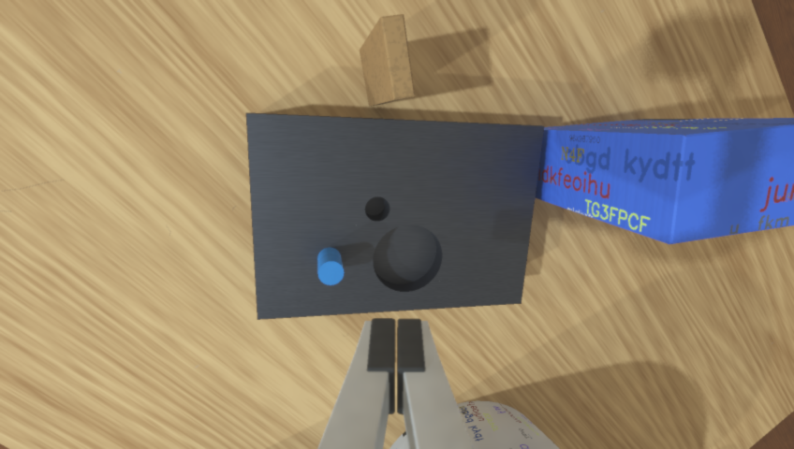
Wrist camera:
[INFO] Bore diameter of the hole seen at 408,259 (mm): 46
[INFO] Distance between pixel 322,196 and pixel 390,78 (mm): 82
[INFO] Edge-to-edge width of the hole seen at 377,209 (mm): 16
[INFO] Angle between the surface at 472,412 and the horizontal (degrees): 80
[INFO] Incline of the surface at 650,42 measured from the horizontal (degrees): 0
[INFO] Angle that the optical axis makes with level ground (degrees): 71
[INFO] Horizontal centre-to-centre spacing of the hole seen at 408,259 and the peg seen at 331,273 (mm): 50
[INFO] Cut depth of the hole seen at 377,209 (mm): 17
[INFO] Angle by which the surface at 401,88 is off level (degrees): 0
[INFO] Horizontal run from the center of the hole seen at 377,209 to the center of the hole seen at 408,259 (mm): 39
